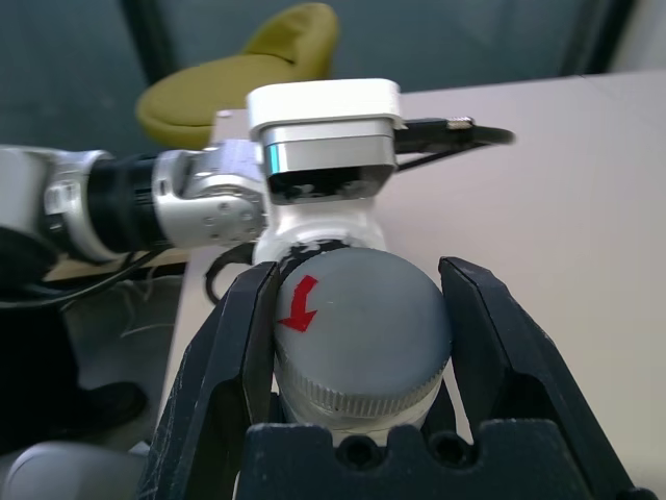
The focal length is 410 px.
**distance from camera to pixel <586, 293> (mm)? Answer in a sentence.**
From the lens, pixel <586, 293> is about 356 mm away.

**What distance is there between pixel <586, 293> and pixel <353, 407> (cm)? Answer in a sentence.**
As the crow flies, pixel <586, 293> to pixel <353, 407> is 33.7 cm.

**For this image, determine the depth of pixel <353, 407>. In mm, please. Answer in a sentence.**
The camera sees pixel <353, 407> at a depth of 100 mm.

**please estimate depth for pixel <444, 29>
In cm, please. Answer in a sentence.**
In camera coordinates, pixel <444, 29> has a depth of 125.5 cm.

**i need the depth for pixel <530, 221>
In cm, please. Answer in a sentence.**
From the viewpoint of this photo, pixel <530, 221> is 43.3 cm away.

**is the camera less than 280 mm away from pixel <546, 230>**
nope

